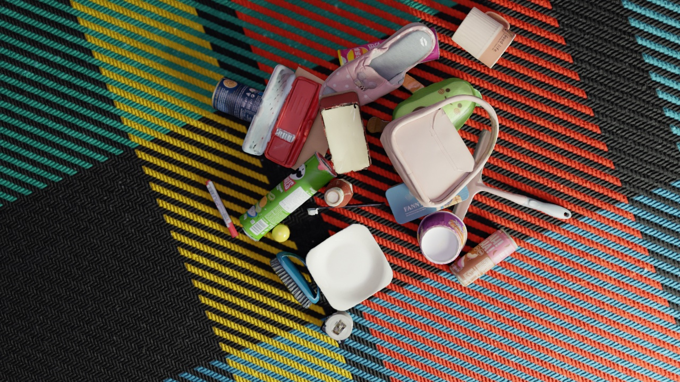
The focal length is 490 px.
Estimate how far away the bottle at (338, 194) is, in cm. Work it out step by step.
Edges: (324, 193), (353, 193)
True span across the view ≈ 6.0 cm
Apparent span = 353 - 324 = 29 px
Distance = focal length * true span / apparent span = 490 * 6.0 / 29 = 101.4 cm
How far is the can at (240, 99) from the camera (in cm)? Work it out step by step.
Edges: (214, 90), (258, 108)
True span across the view ≈ 10.6 cm
Apparent span = sqrt((258 - 214)^2 + (108 - 90)^2) = 48 px
Distance = focal length * true span / apparent span = 490 * 10.6 / 48 = 108.2 cm
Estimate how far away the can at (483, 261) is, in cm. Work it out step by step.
Edges: (456, 277), (511, 236)
True span across the view ≈ 15.1 cm
Apparent span = sqrt((511 - 456)^2 + (277 - 236)^2) = 69 px
Distance = focal length * true span / apparent span = 490 * 15.1 / 69 = 107.2 cm
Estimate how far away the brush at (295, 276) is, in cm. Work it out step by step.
Edges: (279, 252), (317, 302)
True span across the view ≈ 14.4 cm
Apparent span = sqrt((317 - 279)^2 + (302 - 252)^2) = 63 px
Distance = focal length * true span / apparent span = 490 * 14.4 / 63 = 112.0 cm
